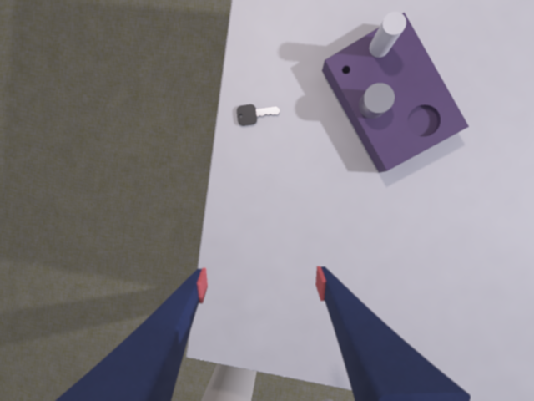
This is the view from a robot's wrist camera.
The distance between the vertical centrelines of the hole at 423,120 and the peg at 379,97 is 2 in.
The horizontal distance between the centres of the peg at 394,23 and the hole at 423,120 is 3 in.
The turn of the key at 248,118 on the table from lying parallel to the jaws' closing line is 5°.
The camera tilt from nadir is 6°.
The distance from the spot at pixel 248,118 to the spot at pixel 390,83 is 6 in.
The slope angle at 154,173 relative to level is 0°.
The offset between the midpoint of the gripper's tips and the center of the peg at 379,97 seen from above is 7 in.
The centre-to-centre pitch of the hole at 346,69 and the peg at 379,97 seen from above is 2 in.
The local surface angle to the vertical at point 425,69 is 90°.
